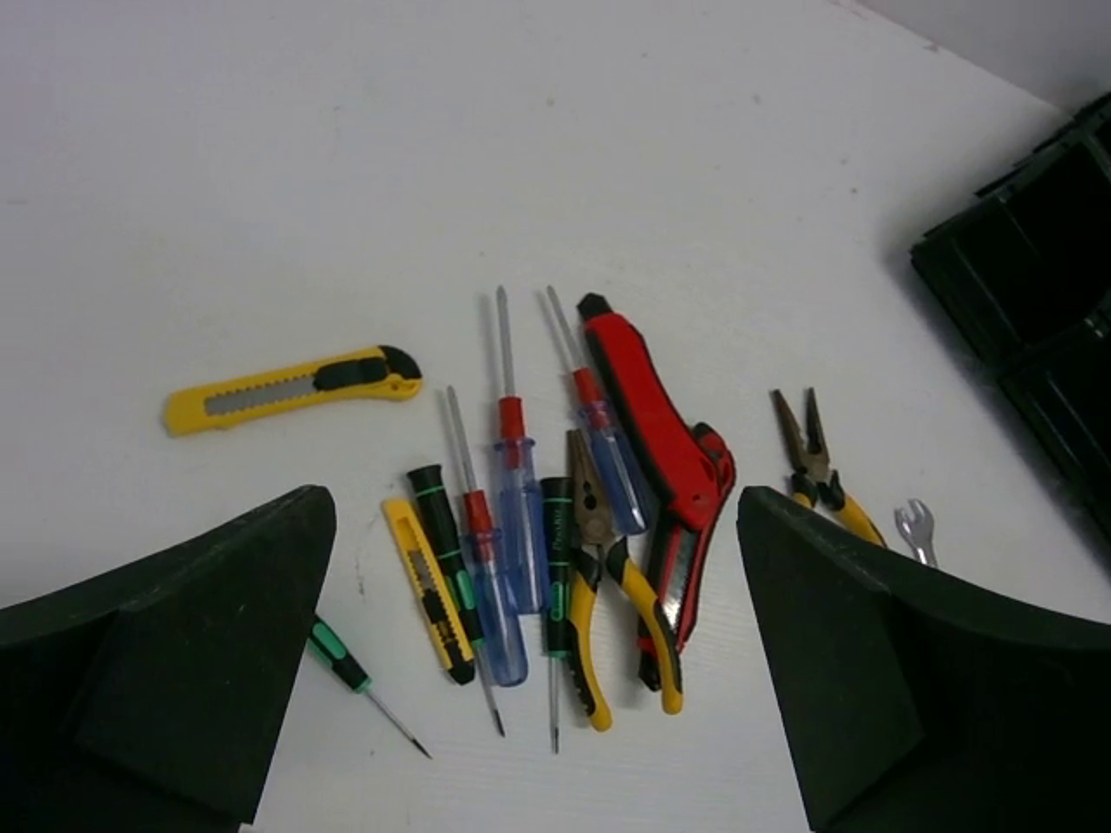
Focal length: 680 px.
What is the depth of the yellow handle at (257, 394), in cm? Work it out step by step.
Real size ≈ 12.2 cm
Edge pixels: (165, 409), (415, 369)
Size in the image = √((415 − 165)² + (409 − 369)²) = 253 px
Distance from the camera = focal length × real size / size in the image = 680 × 12.2 / 253 = 32.8 cm
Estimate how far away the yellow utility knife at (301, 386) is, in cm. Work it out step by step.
Real size ≈ 12.4 cm
Edge pixels: (165, 409), (419, 368)
Size in the image = √((419 − 165)² + (409 − 368)²) = 257 px
Distance from the camera = focal length × real size / size in the image = 680 × 12.4 / 257 = 32.8 cm
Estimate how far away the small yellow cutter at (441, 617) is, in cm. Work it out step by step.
Real size ≈ 10.1 cm
Edge pixels: (394, 499), (467, 683)
Size in the image = √((467 − 394)² + (683 − 499)²) = 198 px
Distance from the camera = focal length × real size / size in the image = 680 × 10.1 / 198 = 34.7 cm
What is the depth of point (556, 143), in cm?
45.2
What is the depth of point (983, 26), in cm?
61.9
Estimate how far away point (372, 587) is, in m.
0.344
